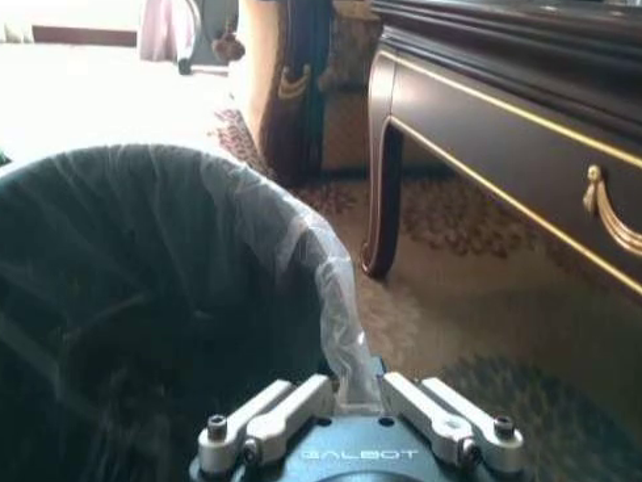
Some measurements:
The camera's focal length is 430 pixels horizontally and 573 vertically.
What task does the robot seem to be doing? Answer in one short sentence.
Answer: The gripper seems to be handling the rim of a trash bin or its plastic liner.
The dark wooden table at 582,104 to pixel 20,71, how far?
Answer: The straight-line distance between the dark wooden table at 582,104 and pixel 20,71 is 2857 millimetres.
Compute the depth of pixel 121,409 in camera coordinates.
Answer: From the viewpoint of this photo, pixel 121,409 is 253 millimetres away.
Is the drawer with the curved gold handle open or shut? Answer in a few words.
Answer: It is shut.
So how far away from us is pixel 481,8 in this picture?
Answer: Pixel 481,8 appears at a camera distance of 616 millimetres.
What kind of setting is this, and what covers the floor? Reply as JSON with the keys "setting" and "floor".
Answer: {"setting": "furnished indoor room", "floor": "patterned carpet"}
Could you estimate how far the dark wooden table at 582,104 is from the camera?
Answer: The dark wooden table at 582,104 has a depth from the camera of 500 millimetres.
